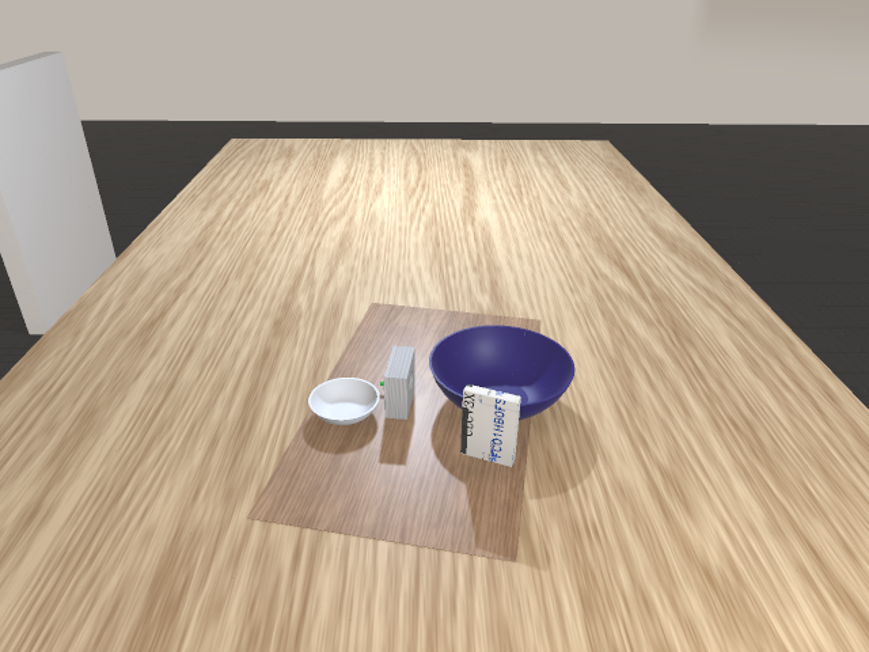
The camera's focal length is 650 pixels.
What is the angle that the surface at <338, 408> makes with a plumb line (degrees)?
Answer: 89°
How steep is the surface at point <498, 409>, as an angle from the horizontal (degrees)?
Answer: 90°
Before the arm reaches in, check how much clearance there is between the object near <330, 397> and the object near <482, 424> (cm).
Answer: 11 centimeters
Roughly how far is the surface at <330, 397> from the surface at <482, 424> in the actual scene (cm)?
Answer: 21 centimeters
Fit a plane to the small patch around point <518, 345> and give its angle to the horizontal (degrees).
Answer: 60°
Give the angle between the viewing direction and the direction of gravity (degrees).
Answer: 60°
